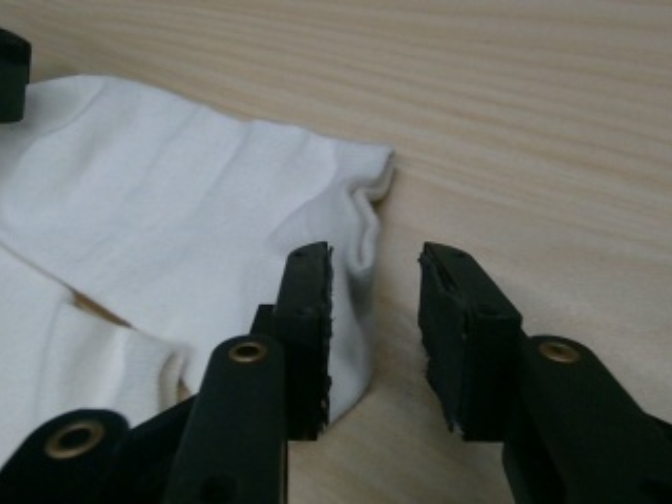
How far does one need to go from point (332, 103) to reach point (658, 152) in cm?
10.3

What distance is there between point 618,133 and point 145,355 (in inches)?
5.69

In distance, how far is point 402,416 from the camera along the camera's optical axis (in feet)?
0.362

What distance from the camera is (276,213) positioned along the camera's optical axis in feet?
0.437

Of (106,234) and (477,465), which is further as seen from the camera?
(106,234)

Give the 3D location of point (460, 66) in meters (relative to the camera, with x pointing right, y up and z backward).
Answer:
(0.044, 0.066, -0.161)

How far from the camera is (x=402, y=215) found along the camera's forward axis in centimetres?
13.6

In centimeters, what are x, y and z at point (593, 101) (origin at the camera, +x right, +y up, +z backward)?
(8.0, 4.7, -14.2)

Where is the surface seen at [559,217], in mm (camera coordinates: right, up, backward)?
(62, 10, -126)

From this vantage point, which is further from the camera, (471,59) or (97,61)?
(97,61)

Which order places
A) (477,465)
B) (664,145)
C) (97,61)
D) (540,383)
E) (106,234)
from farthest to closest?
(97,61)
(106,234)
(664,145)
(477,465)
(540,383)

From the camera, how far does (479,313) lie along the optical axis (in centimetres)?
7.0

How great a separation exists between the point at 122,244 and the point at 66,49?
140 mm

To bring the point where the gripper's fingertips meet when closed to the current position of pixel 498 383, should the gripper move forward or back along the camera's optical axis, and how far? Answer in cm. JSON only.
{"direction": "back", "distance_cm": 4.1}

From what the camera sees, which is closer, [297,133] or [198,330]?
[198,330]

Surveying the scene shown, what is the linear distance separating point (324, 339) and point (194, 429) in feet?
0.086

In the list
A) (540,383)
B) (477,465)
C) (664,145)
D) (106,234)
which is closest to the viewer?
(540,383)

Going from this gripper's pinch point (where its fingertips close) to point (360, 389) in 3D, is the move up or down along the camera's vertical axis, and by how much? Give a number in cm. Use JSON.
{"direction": "down", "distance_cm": 2.8}

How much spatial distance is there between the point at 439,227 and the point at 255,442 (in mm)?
93

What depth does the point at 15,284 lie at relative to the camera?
15.3 centimetres

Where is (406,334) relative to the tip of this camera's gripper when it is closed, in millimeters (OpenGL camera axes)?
(10, -15, -7)

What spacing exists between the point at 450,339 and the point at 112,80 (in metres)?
0.180

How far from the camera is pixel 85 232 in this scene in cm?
15.8

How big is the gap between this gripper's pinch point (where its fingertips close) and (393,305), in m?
0.010

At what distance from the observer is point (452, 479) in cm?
10.2

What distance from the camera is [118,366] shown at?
0.380 ft

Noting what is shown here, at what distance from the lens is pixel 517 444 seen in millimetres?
69
